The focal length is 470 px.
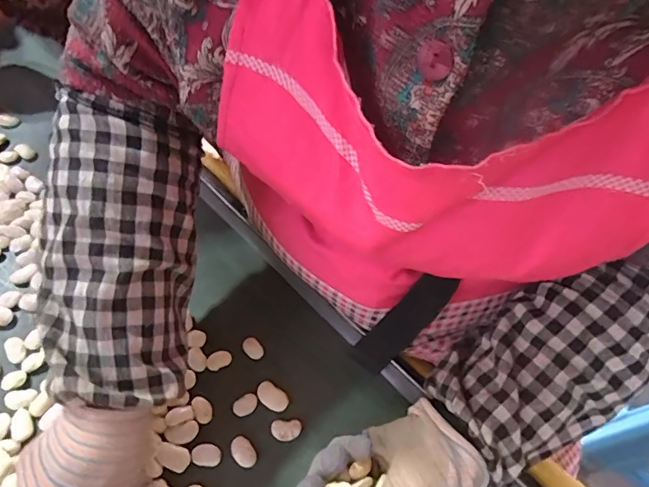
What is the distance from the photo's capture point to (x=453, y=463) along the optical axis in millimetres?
331

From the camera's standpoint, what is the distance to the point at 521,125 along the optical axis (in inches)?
8.30

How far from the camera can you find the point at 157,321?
1.093ft

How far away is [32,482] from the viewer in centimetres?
30.5

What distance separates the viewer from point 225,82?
0.255m

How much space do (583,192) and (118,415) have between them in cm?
30.8

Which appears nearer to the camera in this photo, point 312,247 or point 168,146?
point 168,146

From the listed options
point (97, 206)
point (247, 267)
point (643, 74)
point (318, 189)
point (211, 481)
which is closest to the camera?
point (643, 74)

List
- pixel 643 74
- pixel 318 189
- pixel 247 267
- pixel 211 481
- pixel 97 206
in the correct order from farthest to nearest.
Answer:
1. pixel 247 267
2. pixel 211 481
3. pixel 97 206
4. pixel 318 189
5. pixel 643 74

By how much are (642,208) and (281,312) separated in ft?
1.065

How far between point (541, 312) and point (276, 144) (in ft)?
0.767

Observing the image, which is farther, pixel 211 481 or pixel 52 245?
pixel 211 481

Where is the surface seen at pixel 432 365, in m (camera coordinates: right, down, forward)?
(0.097, 0.109, 0.421)

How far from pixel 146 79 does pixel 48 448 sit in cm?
25.6

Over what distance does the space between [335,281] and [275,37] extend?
0.211 m

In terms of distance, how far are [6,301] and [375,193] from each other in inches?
16.23

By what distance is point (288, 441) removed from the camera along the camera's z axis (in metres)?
0.403

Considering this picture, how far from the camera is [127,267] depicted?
31.6cm

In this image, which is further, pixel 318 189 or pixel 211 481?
pixel 211 481

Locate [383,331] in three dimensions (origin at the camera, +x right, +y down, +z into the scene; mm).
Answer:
(49, 73, 389)

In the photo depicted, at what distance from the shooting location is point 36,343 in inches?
17.09

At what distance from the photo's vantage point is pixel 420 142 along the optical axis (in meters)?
0.206

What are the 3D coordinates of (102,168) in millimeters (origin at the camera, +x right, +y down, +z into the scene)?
(-143, -48, 304)
